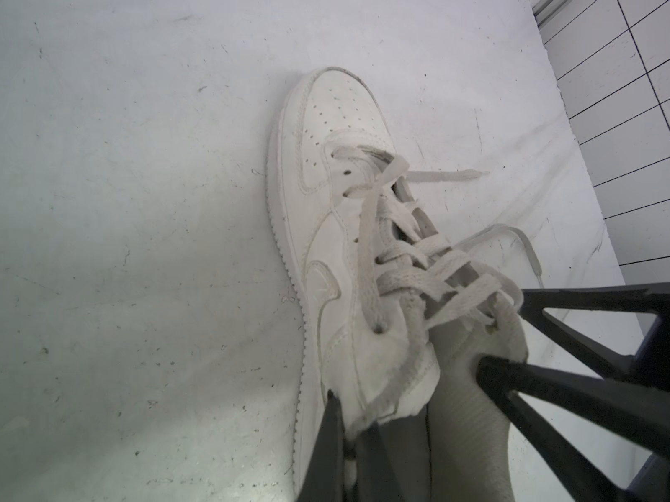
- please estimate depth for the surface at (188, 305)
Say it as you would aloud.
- Fifteen centimetres.
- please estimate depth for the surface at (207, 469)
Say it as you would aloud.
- Fourteen centimetres.
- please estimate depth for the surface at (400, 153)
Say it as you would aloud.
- Twenty-six centimetres.
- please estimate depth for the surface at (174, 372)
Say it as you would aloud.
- Fourteen centimetres.
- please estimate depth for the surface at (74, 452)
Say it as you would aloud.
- Twelve centimetres.
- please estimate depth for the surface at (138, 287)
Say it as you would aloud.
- Fifteen centimetres.
